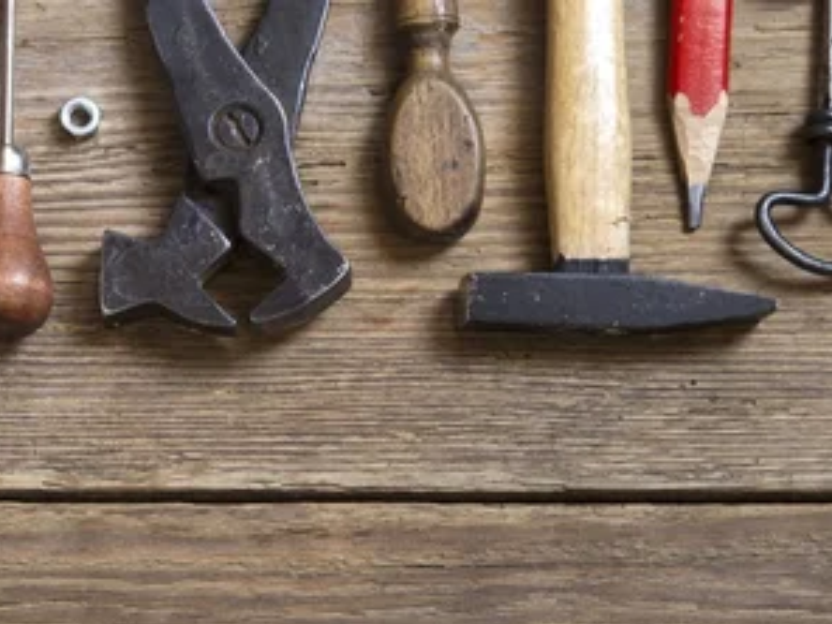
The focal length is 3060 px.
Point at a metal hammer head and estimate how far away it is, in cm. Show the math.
Position in the image: (600, 302)
Edges: (459, 299), (774, 307)
Size in the image = sqrt((774 - 459)**2 + (307 - 299)**2) = 315 px
True size ~ 8.4 cm
Distance from the camera = focal length * true size / size in the image = 3060 * 8.4 / 315 = 81.6 cm
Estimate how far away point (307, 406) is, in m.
0.84
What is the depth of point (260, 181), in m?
0.82
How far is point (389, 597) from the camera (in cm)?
83.0
